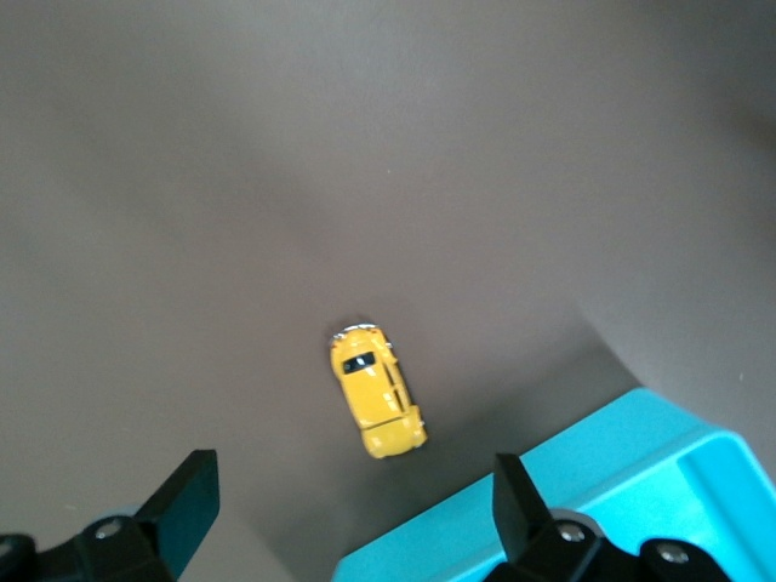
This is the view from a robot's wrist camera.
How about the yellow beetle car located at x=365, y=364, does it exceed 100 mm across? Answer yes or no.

No

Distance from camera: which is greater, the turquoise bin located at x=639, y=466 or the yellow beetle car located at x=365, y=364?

yellow beetle car

